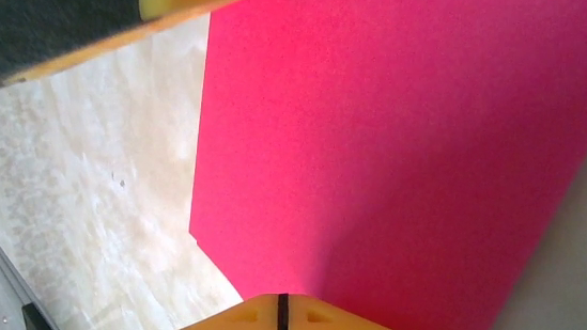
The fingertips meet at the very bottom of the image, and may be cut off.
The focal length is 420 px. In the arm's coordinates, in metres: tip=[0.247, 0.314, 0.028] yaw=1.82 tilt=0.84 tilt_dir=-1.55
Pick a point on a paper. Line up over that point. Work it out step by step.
Paper: at (400, 110)
Spot straight below the gripper: (332, 287)
Offset right in the image: about 0.014 m
Offset up in the image: about 0.046 m
Image right, in the arm's axes = (cos(yaw), sin(yaw)) = (cos(1.82), sin(1.82)) = (-0.247, 0.969)
Image up, in the arm's axes = (-sin(yaw), cos(yaw)) = (-0.969, -0.247)
Move = offset right * image right + offset up * image up = 0.014 * (-0.247, 0.969) + 0.046 * (-0.969, -0.247) = (-0.048, 0.002) m
New position = tip + move = (0.247, 0.314) + (-0.048, 0.002) = (0.199, 0.316) m
Distance to move = sqrt((-0.048)^2 + 0.002^2) = 0.048 m
Already lined up (within 0.02 m)? 0.048 >= 0.02, so no
